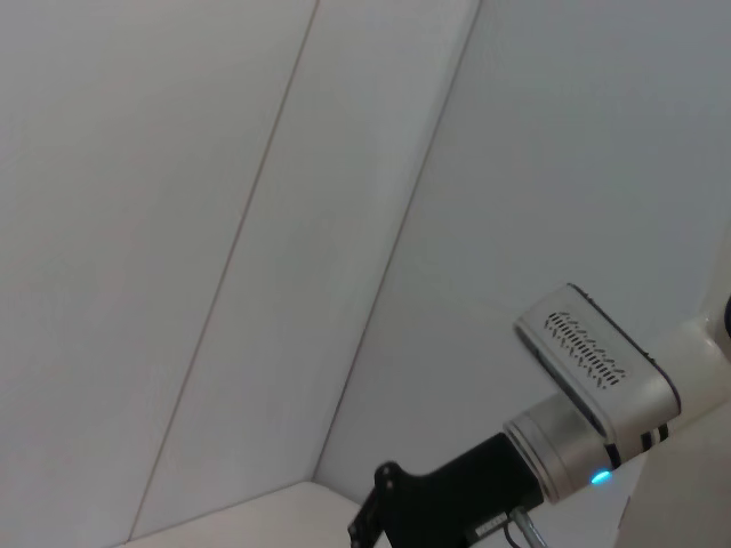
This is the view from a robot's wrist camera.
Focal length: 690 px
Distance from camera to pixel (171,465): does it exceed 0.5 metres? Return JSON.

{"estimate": true}

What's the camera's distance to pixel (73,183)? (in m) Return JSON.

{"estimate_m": 0.448}

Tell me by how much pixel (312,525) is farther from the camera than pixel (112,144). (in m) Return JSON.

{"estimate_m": 0.364}

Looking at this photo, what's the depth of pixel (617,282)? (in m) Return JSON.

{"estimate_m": 0.866}

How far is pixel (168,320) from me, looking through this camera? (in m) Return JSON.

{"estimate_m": 0.579}

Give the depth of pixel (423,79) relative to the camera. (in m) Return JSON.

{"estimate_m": 0.875}

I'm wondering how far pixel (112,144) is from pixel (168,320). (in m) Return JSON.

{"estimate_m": 0.168}

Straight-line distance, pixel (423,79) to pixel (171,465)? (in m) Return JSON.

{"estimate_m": 0.543}

